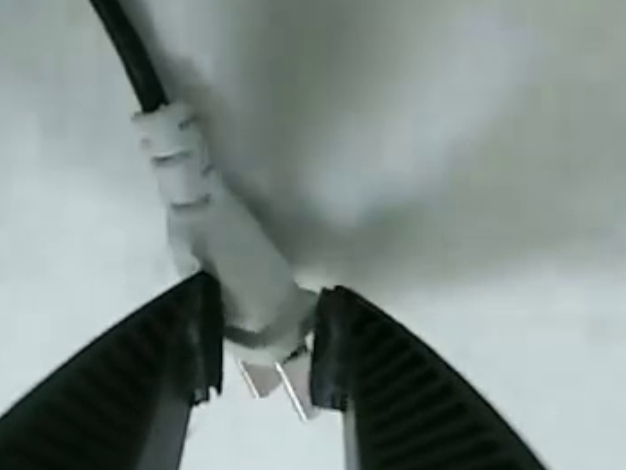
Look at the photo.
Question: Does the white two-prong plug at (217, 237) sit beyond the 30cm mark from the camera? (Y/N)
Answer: N.

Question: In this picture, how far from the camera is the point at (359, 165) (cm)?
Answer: About 11.1cm.

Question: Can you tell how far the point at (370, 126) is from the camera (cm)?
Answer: About 10.6cm.

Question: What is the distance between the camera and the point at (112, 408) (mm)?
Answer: About 98mm.

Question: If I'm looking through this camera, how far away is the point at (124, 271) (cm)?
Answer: About 14.3cm.

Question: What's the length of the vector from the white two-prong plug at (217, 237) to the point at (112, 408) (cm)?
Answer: About 3.2cm.

